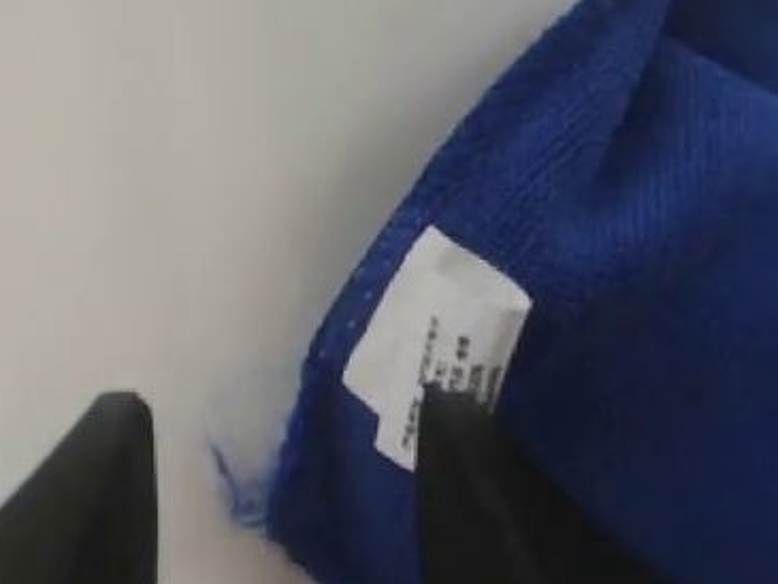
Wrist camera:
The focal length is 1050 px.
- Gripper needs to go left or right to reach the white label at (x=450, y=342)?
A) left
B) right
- B
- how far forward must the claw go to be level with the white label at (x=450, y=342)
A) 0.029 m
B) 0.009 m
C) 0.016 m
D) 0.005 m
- A
